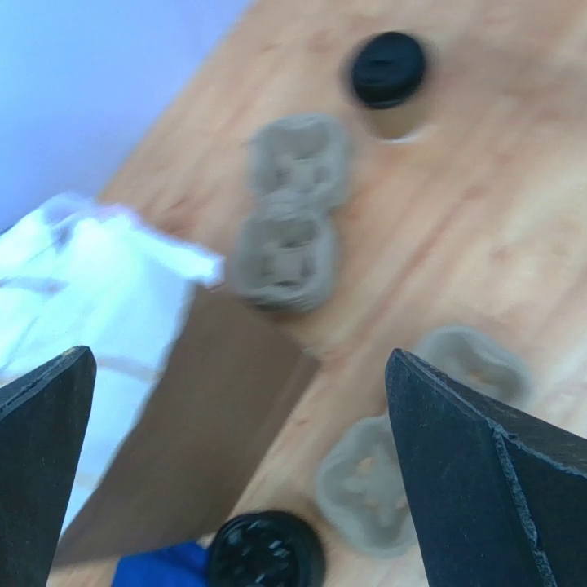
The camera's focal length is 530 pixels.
Q: Determine the physical width of the lid located at (388, 66). [cm]
A: 7.6
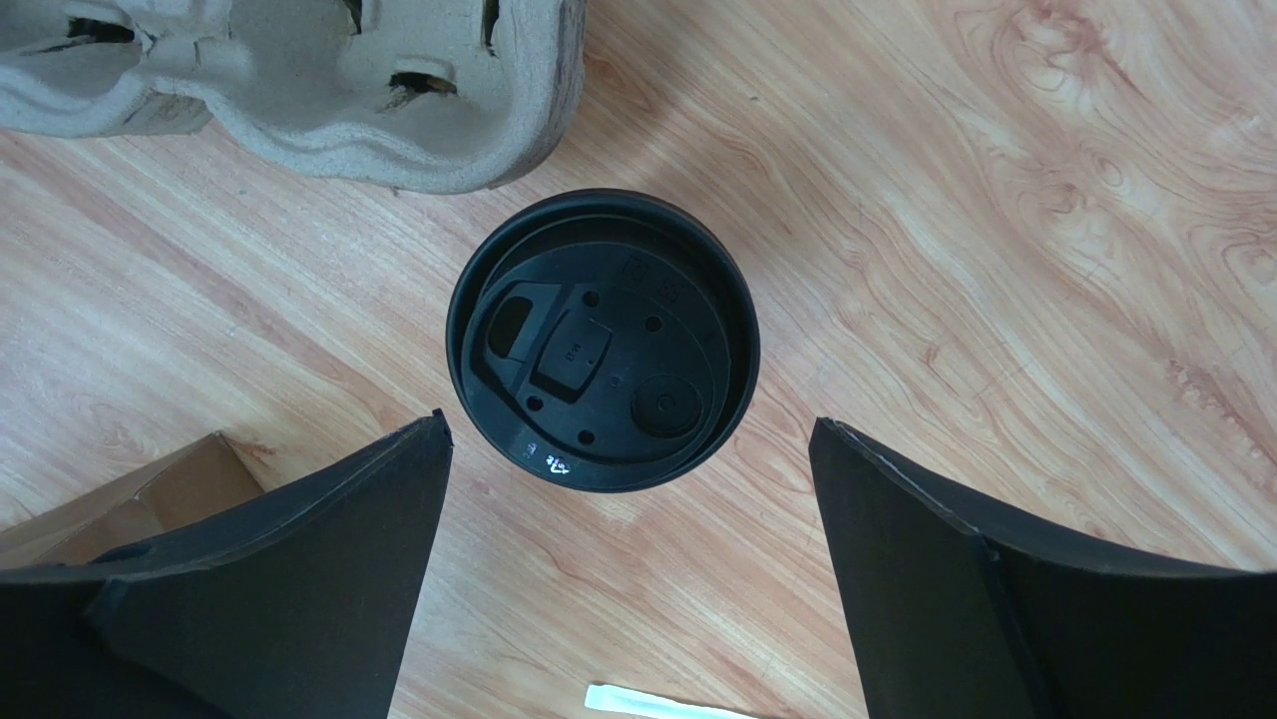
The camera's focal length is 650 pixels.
Q: Determine the physical width of the black lid. [cm]
A: 8.4
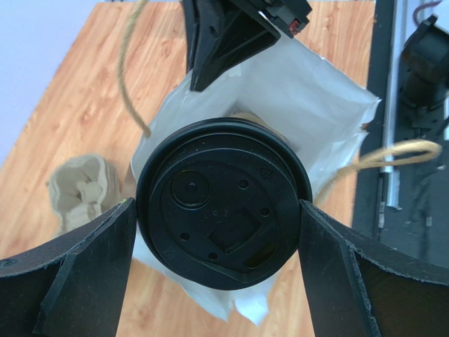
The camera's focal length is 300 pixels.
Q: Determine the physical width of the round black plastic lid. [cm]
A: 7.7
